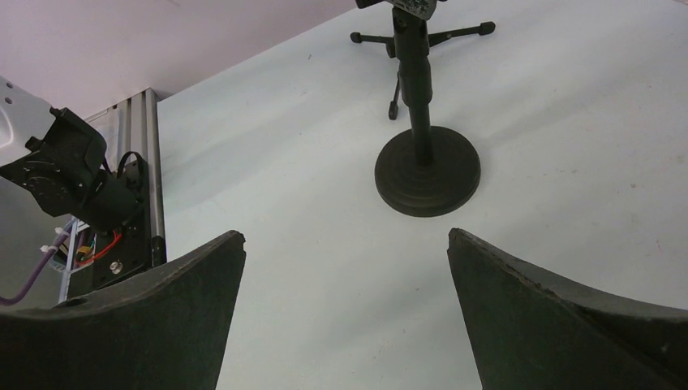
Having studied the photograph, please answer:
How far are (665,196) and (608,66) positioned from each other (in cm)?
18.4

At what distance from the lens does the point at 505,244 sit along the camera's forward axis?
0.314m

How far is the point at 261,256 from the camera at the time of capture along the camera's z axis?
0.375m

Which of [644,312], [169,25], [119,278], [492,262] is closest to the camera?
[644,312]

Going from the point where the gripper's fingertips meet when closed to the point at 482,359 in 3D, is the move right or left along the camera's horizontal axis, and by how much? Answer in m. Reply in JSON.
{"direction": "right", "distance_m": 0.045}

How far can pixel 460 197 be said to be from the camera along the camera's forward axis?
0.344m

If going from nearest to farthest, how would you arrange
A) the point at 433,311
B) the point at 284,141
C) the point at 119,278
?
the point at 433,311 < the point at 119,278 < the point at 284,141

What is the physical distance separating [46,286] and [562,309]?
552mm

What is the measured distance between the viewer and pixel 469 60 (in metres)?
0.472

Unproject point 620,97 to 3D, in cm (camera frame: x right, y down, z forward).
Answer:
(29.6, -10.7, 37.4)

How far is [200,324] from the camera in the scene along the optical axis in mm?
104

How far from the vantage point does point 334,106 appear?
487mm

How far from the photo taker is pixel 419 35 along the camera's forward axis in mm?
245

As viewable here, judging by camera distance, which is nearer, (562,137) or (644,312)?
(644,312)

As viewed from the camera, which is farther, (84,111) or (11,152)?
(84,111)

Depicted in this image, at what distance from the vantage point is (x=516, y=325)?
0.091 m

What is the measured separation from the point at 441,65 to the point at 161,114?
1.527 feet

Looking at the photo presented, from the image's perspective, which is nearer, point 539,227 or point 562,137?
point 539,227

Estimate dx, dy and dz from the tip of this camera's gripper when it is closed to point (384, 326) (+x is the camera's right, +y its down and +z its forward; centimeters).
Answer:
(3.3, 9.5, 15.1)

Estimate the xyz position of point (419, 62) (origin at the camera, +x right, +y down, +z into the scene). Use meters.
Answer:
(0.055, -0.101, 0.263)

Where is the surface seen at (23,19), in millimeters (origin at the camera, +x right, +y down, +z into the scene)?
(-489, -266, 524)

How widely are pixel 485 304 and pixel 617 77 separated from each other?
418 mm

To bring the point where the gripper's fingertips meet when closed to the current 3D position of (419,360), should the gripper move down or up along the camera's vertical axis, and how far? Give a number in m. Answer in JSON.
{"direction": "down", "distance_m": 0.114}

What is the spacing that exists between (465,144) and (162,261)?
14.47 inches

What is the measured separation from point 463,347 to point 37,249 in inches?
21.57

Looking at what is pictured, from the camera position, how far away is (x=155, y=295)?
80 millimetres

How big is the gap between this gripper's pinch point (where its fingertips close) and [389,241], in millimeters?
202
